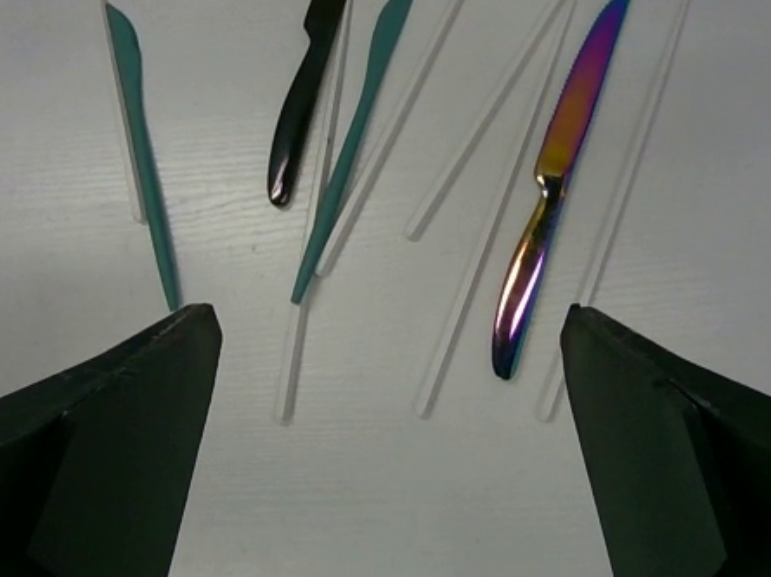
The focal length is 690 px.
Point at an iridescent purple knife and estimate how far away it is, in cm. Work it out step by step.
Position in the image: (557, 168)
Edges: (493, 370), (606, 4)
Apparent span = √((606 - 493)² + (370 - 4)²) = 383 px
True span ≈ 19.8 cm
Distance = focal length · true span / apparent span = 690 · 19.8 / 383 = 35.7 cm
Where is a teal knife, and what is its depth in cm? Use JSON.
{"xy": [142, 142], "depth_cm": 37.6}
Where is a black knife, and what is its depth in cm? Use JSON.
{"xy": [324, 35], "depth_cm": 37.4}
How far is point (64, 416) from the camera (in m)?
0.084
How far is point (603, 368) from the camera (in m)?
0.118
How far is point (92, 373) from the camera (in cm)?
10.2
